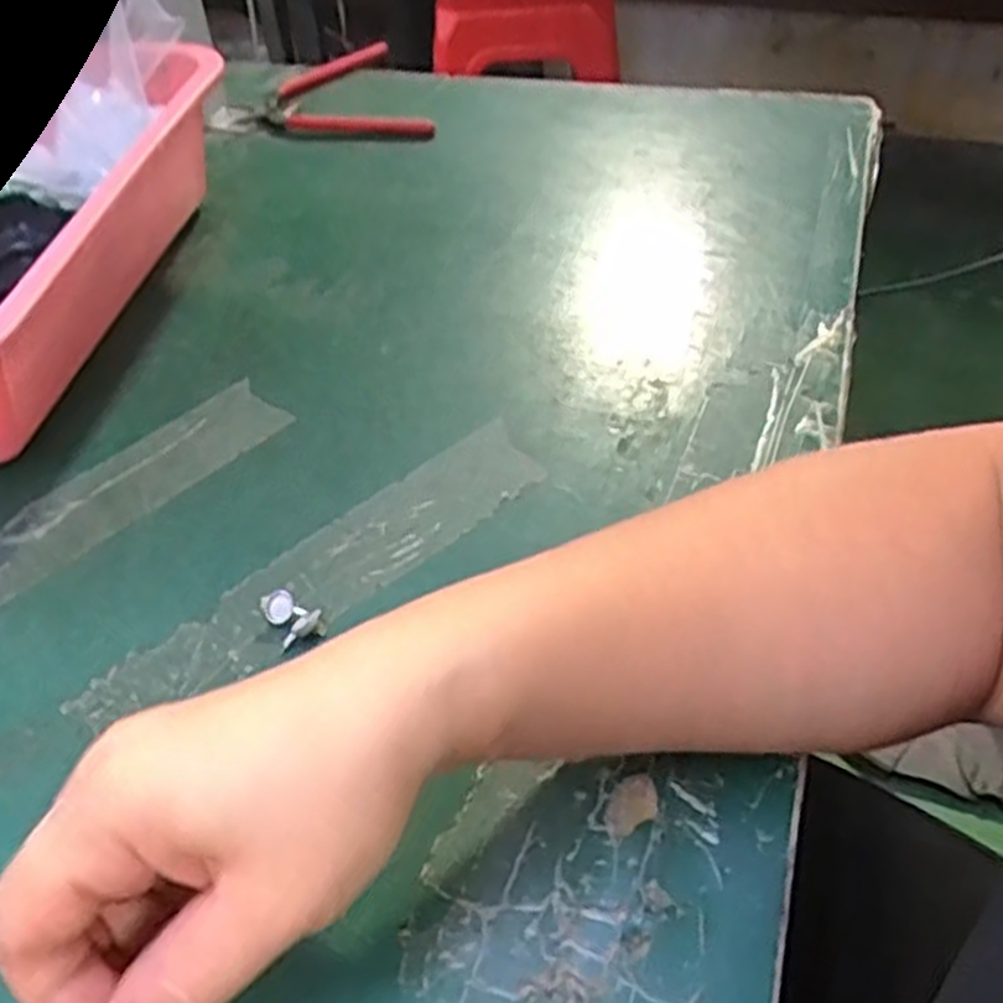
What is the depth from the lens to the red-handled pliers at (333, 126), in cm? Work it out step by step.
Edges: (207, 122), (434, 123)
Actual span parallel to the image plane: about 15.7 cm
Apparent span = sqrt((434 - 207)^2 + (123 - 122)^2) = 227 px
Focal length: about 960 px
Depth = focal length * actual span / apparent span = 960 * 15.7 / 227 = 66.4 cm
